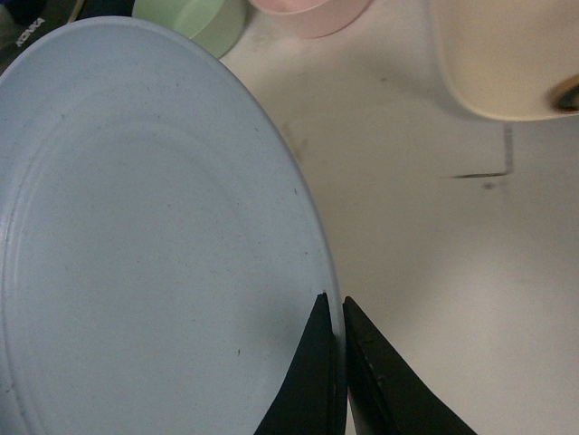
pixel [90, 175] camera depth ... 6 inches
nearer of pixel [381, 81] and pixel [98, 52] ... pixel [98, 52]
deeper of pixel [479, 184] and pixel [45, 21] ... pixel [45, 21]
pixel [176, 329] or pixel [522, 138] in front ... pixel [176, 329]
